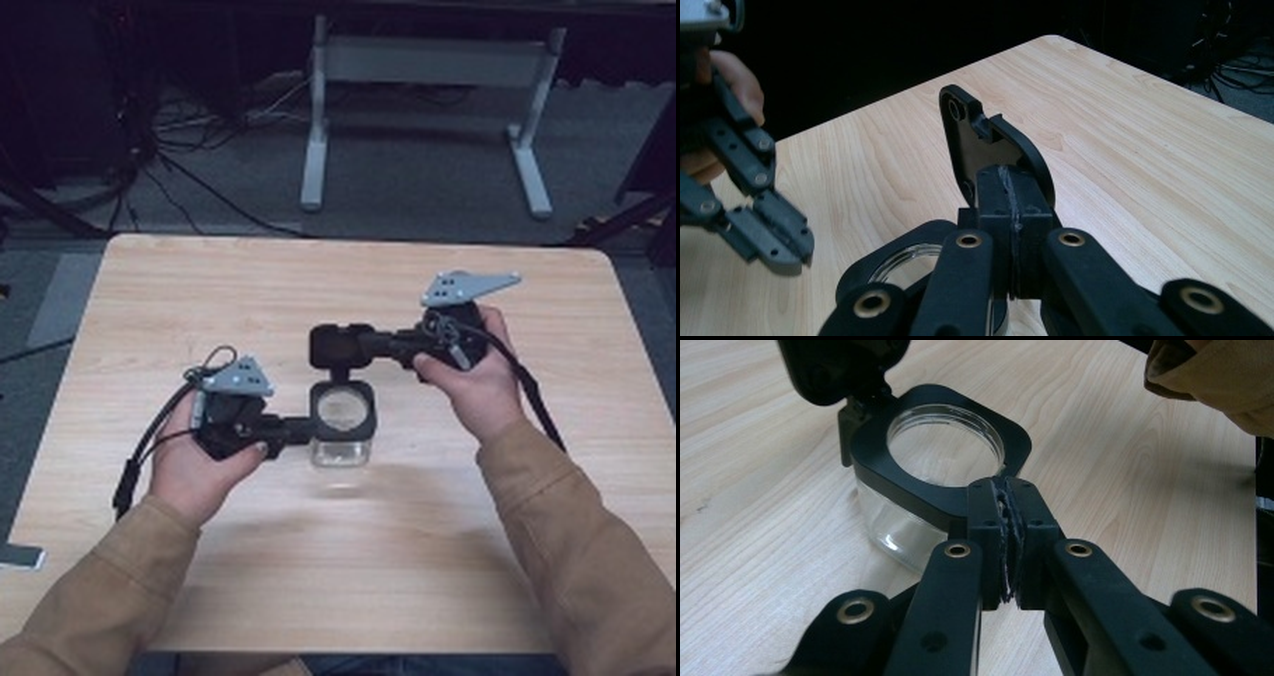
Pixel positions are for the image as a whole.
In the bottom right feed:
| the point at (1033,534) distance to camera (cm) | 8.3 |
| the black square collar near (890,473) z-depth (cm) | 12.8 |
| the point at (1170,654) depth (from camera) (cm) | 4.7 |
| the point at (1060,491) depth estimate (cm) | 25.8 |
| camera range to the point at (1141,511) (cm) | 26.5 |
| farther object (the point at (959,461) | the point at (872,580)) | point at (959,461) |
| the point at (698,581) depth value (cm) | 16.5 |
